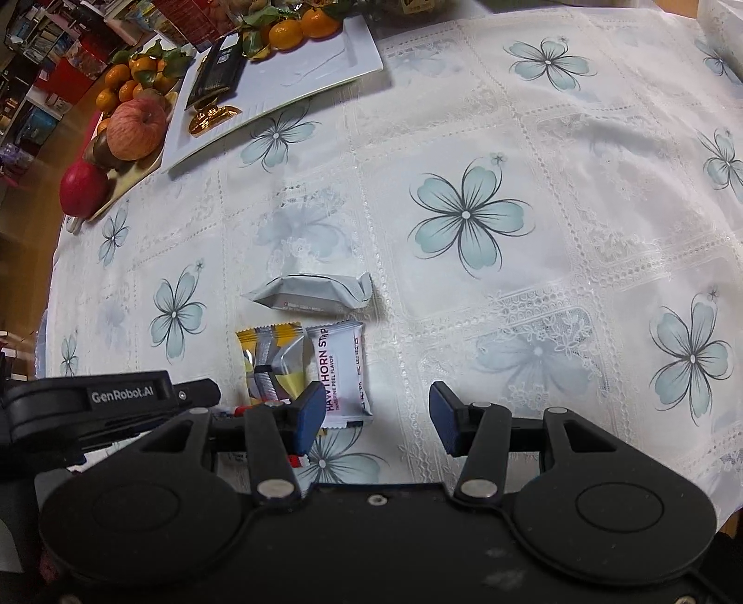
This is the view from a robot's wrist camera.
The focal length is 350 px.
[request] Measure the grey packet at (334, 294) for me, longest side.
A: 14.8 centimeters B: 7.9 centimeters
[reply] B
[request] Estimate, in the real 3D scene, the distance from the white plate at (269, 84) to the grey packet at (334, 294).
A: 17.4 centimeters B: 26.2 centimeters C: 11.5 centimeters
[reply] B
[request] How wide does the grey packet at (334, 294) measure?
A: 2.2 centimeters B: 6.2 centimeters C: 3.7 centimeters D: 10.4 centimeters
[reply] A
